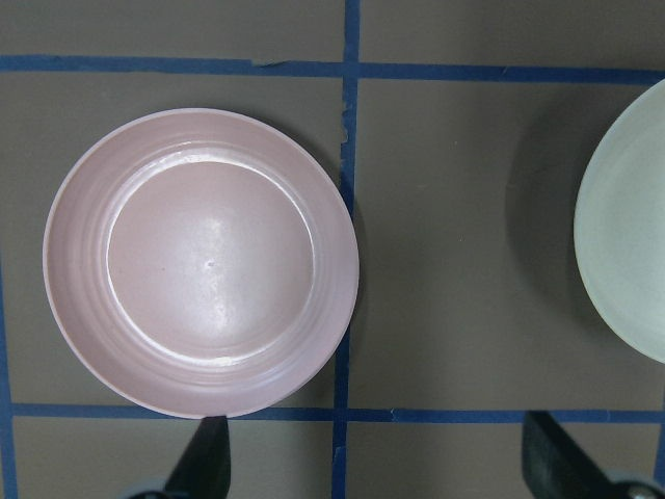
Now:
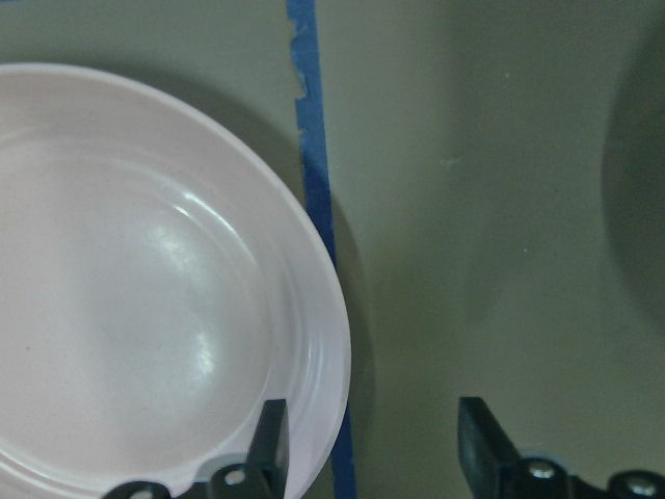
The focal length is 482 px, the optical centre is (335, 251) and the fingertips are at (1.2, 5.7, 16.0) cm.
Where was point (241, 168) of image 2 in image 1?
[308, 176]
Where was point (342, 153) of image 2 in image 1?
[363, 174]
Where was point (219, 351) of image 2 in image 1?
[277, 283]
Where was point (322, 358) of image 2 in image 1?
[341, 290]
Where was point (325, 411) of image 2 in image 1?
[338, 323]
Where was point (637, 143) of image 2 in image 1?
[524, 187]
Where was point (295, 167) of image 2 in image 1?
[337, 179]
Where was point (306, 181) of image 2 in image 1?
[341, 187]
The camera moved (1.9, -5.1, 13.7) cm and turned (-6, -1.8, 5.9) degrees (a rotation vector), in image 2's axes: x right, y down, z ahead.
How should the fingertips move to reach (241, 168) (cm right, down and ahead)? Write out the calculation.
Same point in image 1: (308, 176)
Lens distortion: small
With the camera's turn undone = (308, 176) rotated by (6, 1.8, -5.9) degrees = (312, 126)
Disparity in x = 312 - 241 = 71 px
Pixels from centre = 312 - 335 = -23 px
Depth = (focal length × move right - pixels from centre × move ahead) / disparity = (482 × 1.9 - (-23) × 13.7) / 71 = (915.8 - (-315.1)) / 71 = 1230.9 / 71 = 17.3 cm
Right of the camera = (x - centre x) × depth / focal length = (241 - 335) × 17.3 / 482 = -3.4 cm
Down from the camera = (y - centre y) × depth / focal length = (168 - 251) × 17.3 / 482 = -3.0 cm
Offset = (right, down, depth) - fingertips = (-3.4, -3.0, 17.3) - (1.2, 5.7, 16.0) = (-4.6, -8.7, 1.3) cm
Between the fingers? no
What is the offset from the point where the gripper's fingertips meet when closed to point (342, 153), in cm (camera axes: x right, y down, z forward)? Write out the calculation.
Same point in image 1: (363, 174)
Lens distortion: small
With the camera's turn undone = (363, 174) rotated by (6, 1.8, -5.9) degrees = (368, 118)
Disparity in y = 118 - 153 = -35 px
Pixels from centre = 118 - 251 = -133 px
Depth = (focal length × move down - pixels from centre × move ahead) / disparity = (482 × (-5.1) - (-133) × 13.7) / (-35) = (-2458.2 - (-1822.1)) / (-35) = -636.1 / (-35) = 18.2 cm
Right of the camera = (x - centre x) × depth / focal length = (342 - 335) × 18.2 / 482 = 0.3 cm
Down from the camera = (y - centre y) × depth / focal length = (153 - 251) × 18.2 / 482 = -3.7 cm
Offset = (right, down, depth) - fingertips = (0.3, -3.7, 18.2) - (1.2, 5.7, 16.0) = (-0.9, -9.4, 2.2) cm
Between the fingers? no
